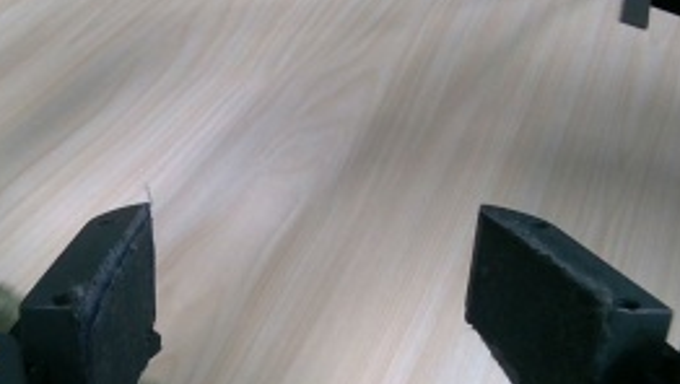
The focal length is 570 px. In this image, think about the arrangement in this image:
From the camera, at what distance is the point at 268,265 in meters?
0.29

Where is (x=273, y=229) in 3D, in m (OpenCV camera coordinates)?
(-0.037, 0.021, 0.306)

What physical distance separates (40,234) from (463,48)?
31.9 cm

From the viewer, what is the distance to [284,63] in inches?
15.36

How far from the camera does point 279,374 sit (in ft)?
0.85

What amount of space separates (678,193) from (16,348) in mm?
405

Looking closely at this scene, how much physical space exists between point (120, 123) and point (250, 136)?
0.08 meters

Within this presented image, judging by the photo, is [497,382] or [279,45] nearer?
[497,382]

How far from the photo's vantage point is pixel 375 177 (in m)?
0.34

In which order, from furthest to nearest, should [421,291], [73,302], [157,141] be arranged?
[157,141] → [421,291] → [73,302]

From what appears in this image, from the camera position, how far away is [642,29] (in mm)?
490

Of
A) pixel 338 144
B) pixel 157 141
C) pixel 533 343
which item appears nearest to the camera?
pixel 533 343

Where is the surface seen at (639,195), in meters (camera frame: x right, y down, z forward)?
(0.183, 0.003, 0.374)

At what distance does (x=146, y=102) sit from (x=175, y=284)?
0.430ft

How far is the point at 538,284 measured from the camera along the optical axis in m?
0.09

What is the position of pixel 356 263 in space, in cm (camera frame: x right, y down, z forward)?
(0.8, 3.8, 30.4)

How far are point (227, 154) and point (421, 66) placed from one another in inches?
6.40

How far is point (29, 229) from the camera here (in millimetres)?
276

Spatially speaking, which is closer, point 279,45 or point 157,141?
point 157,141

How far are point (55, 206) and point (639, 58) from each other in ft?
1.42

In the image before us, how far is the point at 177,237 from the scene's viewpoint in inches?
11.47

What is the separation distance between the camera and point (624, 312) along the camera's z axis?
0.239 ft

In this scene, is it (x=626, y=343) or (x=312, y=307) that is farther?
(x=312, y=307)
